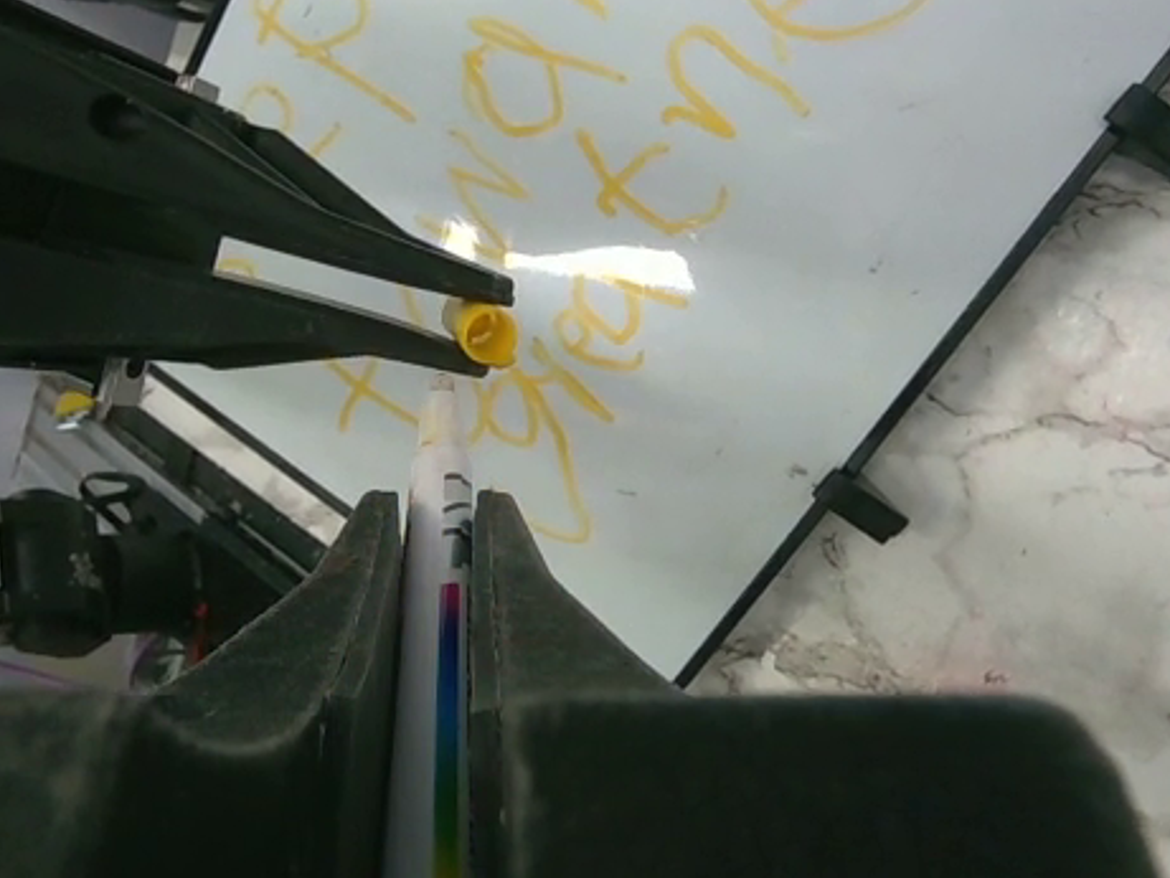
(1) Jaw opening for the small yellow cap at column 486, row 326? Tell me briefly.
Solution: About 0.5 inches, judging by the image.
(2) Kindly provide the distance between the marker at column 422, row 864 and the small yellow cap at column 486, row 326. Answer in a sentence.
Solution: It's about 4.8 inches.
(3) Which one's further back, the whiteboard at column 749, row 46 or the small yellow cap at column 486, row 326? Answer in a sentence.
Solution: The whiteboard is more distant.
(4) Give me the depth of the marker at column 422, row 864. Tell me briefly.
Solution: 3.5 inches from the camera.
